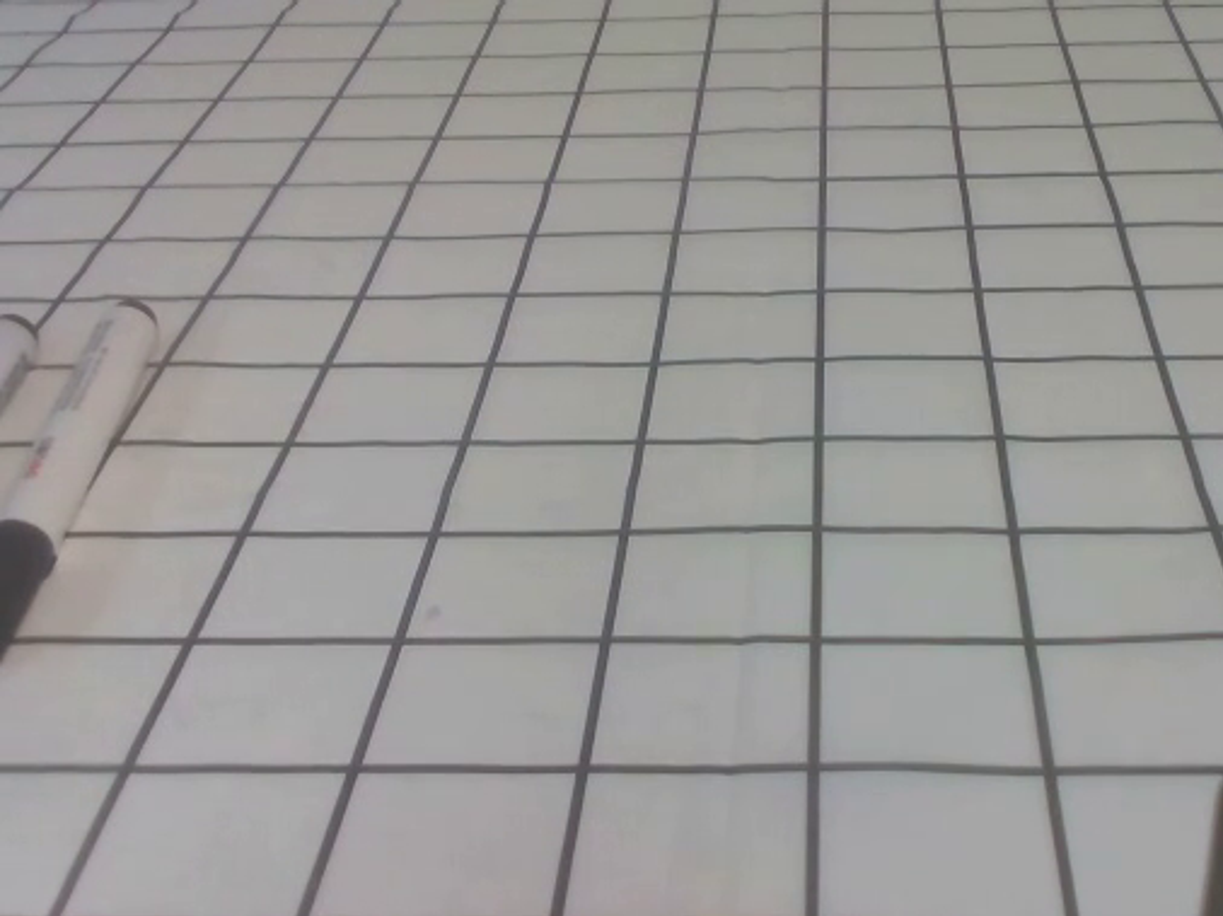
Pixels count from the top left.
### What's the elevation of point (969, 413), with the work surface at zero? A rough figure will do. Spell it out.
zero centimetres

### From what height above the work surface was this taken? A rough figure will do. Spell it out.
twenty-two centimetres

